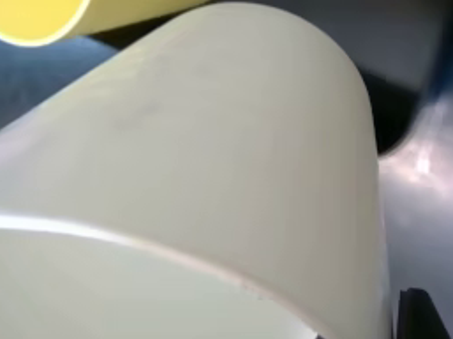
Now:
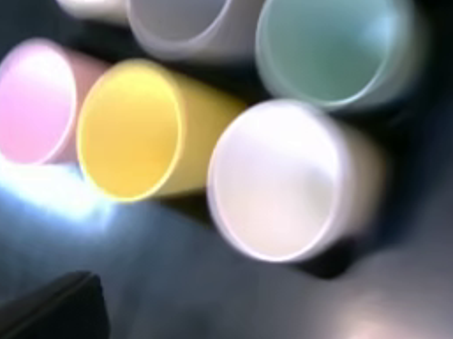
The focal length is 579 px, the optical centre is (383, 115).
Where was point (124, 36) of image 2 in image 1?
out of view
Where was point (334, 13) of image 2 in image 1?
out of view
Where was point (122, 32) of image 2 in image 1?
out of view
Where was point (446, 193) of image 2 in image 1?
out of view
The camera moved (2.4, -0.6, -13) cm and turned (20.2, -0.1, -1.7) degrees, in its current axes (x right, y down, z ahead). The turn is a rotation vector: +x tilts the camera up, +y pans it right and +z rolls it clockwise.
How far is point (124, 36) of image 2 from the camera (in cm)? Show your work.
Same point in image 1: out of view, so can't triangulate
Estimated depth ≈ 42.4 cm
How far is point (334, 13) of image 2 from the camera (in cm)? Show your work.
Same point in image 1: out of view, so can't triangulate
Estimated depth ≈ 29.6 cm
